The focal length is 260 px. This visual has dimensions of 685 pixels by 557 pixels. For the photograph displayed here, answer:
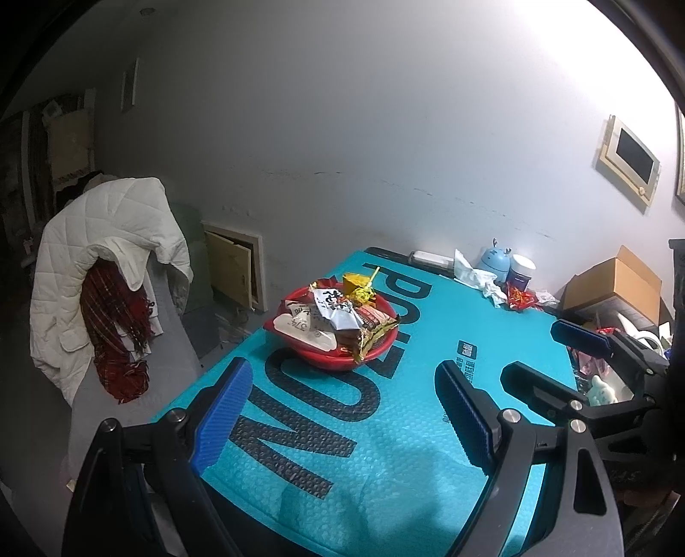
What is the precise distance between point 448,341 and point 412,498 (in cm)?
28.8

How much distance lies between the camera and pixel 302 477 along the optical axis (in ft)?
0.75

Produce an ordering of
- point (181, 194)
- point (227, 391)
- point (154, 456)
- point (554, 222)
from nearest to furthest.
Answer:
point (154, 456), point (227, 391), point (554, 222), point (181, 194)

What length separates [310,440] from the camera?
271 mm

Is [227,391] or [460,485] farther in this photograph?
[460,485]

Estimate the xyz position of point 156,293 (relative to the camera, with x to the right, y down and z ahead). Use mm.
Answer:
(-495, 9, 579)

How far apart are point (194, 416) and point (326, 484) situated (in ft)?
0.75

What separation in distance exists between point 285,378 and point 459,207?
23.08 inches

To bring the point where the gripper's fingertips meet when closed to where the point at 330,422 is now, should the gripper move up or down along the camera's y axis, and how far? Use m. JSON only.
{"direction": "down", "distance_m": 0.128}

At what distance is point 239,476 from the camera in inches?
8.48

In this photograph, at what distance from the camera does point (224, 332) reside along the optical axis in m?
1.38

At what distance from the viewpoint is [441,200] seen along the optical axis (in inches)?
24.97

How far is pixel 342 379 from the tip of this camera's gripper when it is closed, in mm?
242

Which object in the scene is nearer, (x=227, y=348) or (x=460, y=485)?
(x=460, y=485)

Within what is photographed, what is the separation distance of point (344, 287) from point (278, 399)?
19.1 cm

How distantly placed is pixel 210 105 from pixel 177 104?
30.2 centimetres

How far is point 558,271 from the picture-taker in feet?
1.80

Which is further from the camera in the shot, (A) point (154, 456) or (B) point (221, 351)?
(B) point (221, 351)

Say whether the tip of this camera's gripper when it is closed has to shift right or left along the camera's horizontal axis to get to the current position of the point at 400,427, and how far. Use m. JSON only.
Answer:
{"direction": "right", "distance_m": 0.076}

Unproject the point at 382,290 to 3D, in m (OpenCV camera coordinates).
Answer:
(0.089, 0.001, 0.555)

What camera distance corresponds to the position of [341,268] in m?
0.61

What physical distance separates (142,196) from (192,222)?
0.58 m

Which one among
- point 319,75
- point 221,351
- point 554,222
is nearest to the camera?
point 554,222

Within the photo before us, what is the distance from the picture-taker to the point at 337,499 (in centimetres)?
21.1

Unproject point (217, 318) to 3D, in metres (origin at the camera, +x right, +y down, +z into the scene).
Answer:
(-0.711, 0.160, 1.394)

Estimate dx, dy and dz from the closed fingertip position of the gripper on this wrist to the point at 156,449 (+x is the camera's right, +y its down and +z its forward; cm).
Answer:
(-5.4, 1.2, -7.8)

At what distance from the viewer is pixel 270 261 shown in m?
1.01
